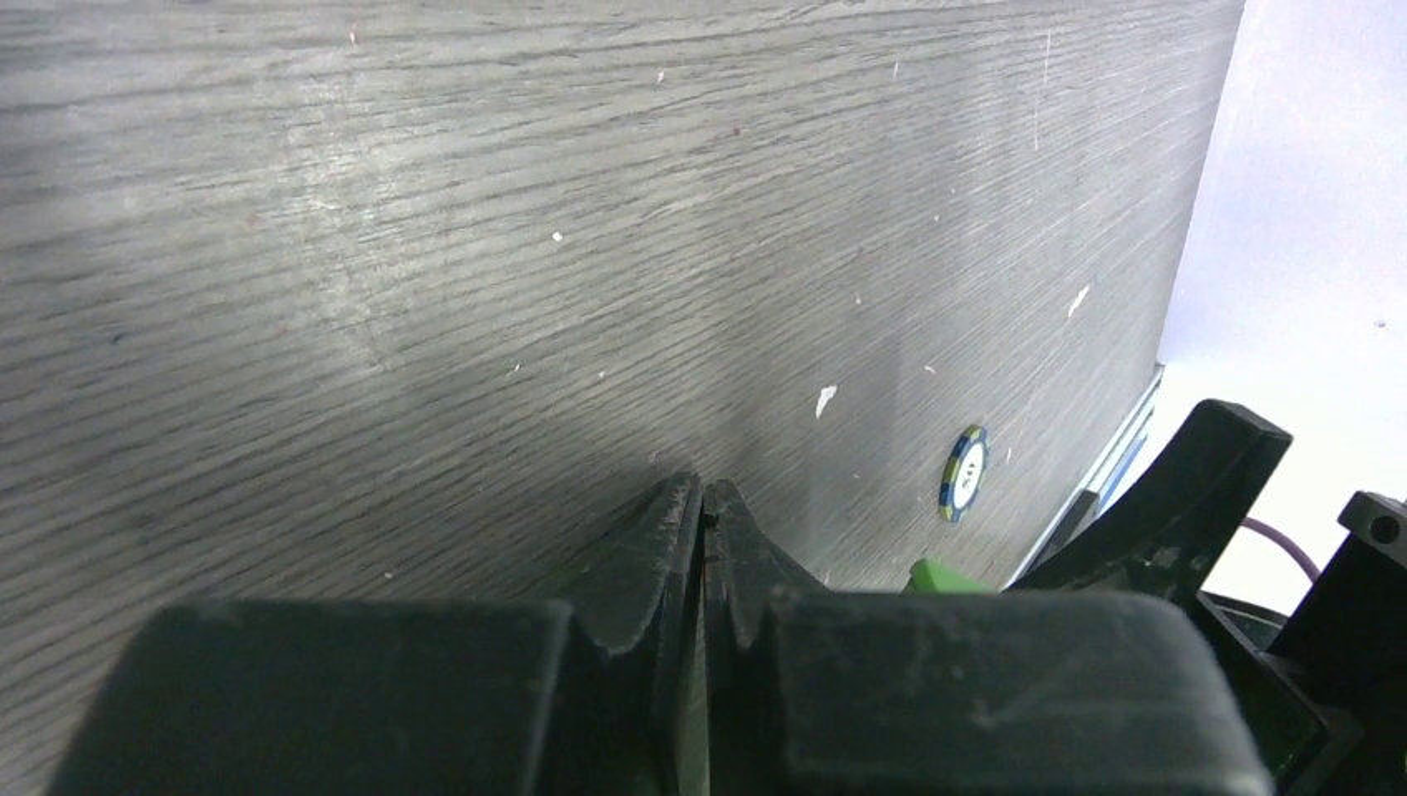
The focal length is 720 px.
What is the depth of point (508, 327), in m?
0.103
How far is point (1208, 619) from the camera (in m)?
0.178
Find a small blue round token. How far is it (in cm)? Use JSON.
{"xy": [964, 468], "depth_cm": 26.9}
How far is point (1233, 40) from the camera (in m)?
0.430
